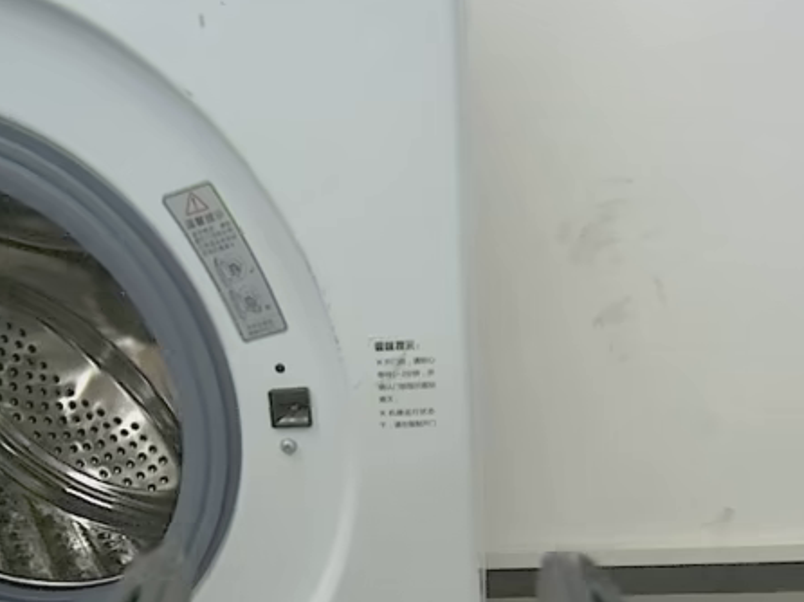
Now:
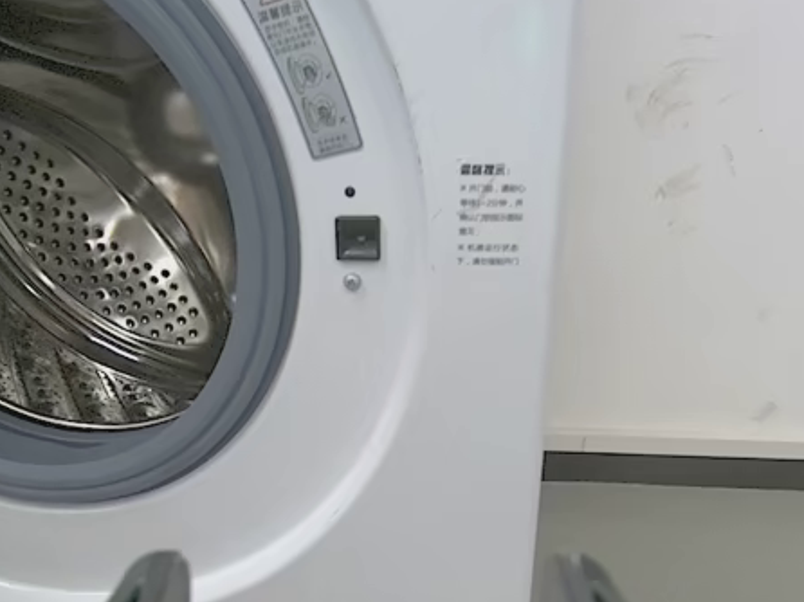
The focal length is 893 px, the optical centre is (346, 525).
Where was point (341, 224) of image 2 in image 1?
[274, 396]
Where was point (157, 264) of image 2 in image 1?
[126, 418]
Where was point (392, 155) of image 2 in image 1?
[313, 336]
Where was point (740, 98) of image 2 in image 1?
[663, 233]
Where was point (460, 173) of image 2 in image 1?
[375, 350]
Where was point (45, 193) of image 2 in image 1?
[19, 359]
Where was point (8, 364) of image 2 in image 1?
out of view
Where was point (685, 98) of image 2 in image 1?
[613, 236]
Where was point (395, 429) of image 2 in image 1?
[339, 579]
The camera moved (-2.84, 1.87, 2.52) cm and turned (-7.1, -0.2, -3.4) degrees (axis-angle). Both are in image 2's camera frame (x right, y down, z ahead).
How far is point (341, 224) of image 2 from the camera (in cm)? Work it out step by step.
Match in image 1: (274, 396)
Lens distortion: small
Without the rotation = (274, 396) rotated by (7.1, 0.2, 3.4) degrees = (287, 276)
Parallax in x = 287 - 341 = -54 px
Pixels from centre = 287 - 346 = -59 px
Depth = (focal length * move right - pixels from centre * move ahead) / parallax = (893 * (-2.84) - (-59) * 2.52) / (-54) = (-2536.12 - (-148.68)) / (-54) = -2387.44 / (-54) = 44.2 cm
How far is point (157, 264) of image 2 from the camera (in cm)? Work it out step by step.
Match in image 1: (126, 418)
Lens distortion: small
Without the rotation = (126, 418) rotated by (7.1, 0.2, 3.4) degrees = (134, 290)
Parallax in y = 290 - 264 = 26 px
Pixels from centre = 290 - 525 = -235 px
Depth = (focal length * move down - pixels from centre * move ahead) / parallax = (893 * 1.87 - (-235) * 2.52) / 26 = (1669.91 - (-592.2)) / 26 = 2262.11 / 26 = 87.0 cm
